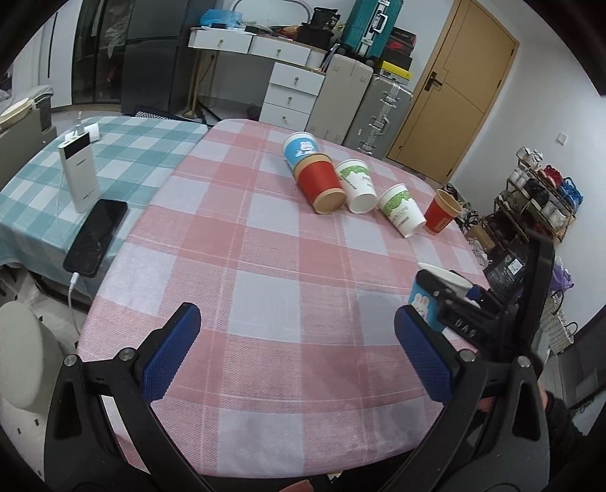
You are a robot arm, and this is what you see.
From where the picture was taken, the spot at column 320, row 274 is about 1 foot away.
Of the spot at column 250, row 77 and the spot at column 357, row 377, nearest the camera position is the spot at column 357, row 377.
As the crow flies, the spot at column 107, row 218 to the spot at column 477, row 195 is 9 feet.
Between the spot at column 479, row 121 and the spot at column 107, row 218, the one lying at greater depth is the spot at column 479, row 121.
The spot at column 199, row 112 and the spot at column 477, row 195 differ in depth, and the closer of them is the spot at column 199, row 112.
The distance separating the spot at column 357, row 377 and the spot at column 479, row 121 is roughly 10 feet.
